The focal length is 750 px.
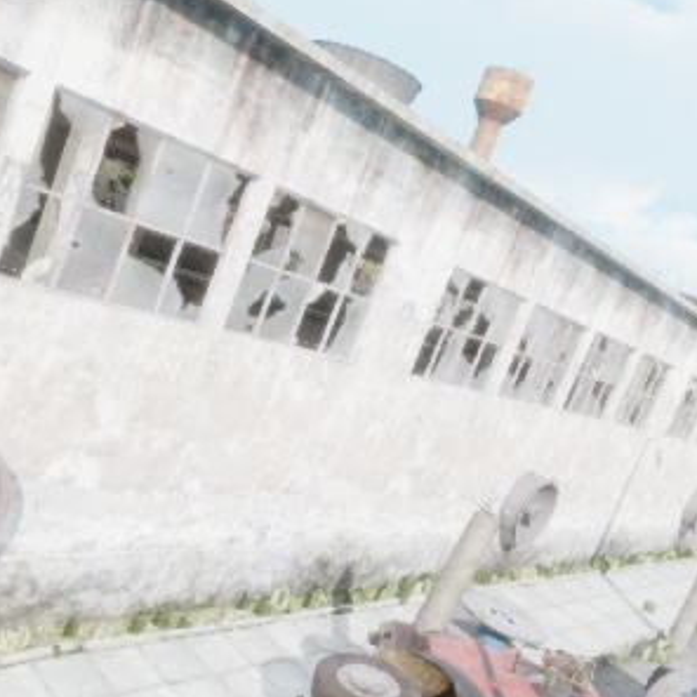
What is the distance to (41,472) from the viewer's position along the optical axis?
35.2 feet

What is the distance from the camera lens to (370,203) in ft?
45.8

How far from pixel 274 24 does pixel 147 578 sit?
9418 millimetres

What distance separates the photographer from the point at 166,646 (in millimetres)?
12855

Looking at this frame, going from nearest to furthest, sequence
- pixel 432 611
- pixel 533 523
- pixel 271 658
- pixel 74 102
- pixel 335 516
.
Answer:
pixel 432 611 → pixel 74 102 → pixel 271 658 → pixel 335 516 → pixel 533 523

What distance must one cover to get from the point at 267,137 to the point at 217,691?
29.4 ft

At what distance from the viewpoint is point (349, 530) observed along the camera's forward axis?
17.4m

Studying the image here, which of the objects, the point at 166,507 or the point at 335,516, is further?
the point at 335,516

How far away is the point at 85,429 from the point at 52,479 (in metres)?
0.88

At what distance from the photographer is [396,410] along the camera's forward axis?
671 inches

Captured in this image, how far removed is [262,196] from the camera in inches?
472

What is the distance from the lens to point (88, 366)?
10687mm

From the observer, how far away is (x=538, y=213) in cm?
1813

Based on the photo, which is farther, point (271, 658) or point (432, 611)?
point (271, 658)

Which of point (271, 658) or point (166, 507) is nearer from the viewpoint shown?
point (166, 507)

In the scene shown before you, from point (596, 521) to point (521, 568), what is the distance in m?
5.01

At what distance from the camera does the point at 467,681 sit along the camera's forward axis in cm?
946

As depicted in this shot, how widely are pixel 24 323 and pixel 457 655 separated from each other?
720 centimetres

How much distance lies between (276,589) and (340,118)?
31.9ft

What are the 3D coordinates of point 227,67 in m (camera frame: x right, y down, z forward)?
(-1.80, -4.09, 10.64)

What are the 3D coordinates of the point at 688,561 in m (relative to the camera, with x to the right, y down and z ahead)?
(15.55, 9.87, 38.08)

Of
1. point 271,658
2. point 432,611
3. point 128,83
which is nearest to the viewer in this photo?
point 128,83

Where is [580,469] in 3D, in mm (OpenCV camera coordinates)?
(7389, 3916, 26145)
